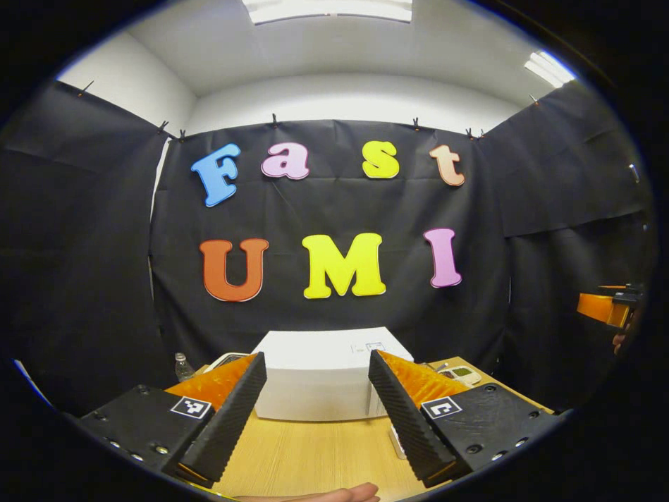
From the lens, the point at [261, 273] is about 84.8cm away.
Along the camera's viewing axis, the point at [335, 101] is 126.5cm out.
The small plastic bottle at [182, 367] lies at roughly 42.8cm from the camera.
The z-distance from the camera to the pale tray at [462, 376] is 56.9cm.
